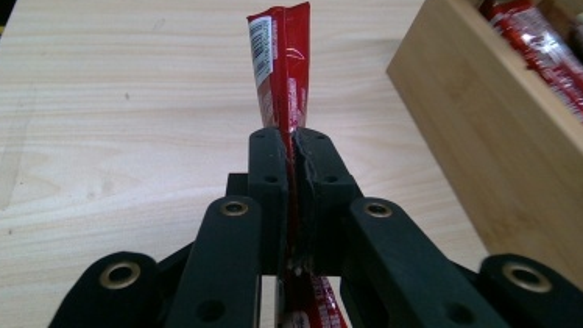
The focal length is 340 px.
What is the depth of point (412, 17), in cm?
32.6
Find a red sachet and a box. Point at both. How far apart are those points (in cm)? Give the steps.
Red sachet: pixel (282, 71), depth ~ 11.2 cm
Box: pixel (474, 110), depth ~ 18.9 cm
Difference across the image ~ 11.5 cm
Depth difference = 18.9 - 11.2 = 7.7 cm
Distance = sqrt(difference across the image**2 + depth difference**2) = sqrt(11.5**2 + 7.7**2) = 13.8 cm
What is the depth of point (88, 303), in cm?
5.2
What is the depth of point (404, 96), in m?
0.248
